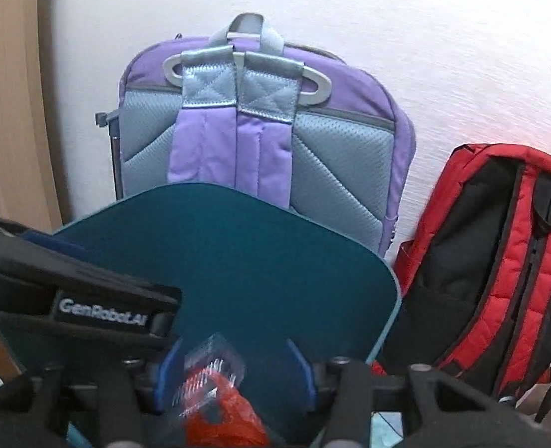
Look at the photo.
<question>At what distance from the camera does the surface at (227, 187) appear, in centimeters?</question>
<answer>31.9 centimeters.</answer>
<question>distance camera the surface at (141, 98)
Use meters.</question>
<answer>0.339 meters.</answer>
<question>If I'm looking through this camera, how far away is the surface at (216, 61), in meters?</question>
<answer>0.293 meters.</answer>
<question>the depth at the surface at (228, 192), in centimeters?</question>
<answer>32.0 centimeters.</answer>
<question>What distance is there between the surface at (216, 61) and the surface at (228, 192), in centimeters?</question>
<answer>11.4 centimeters.</answer>
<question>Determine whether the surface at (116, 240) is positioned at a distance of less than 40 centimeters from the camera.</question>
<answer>Yep.</answer>
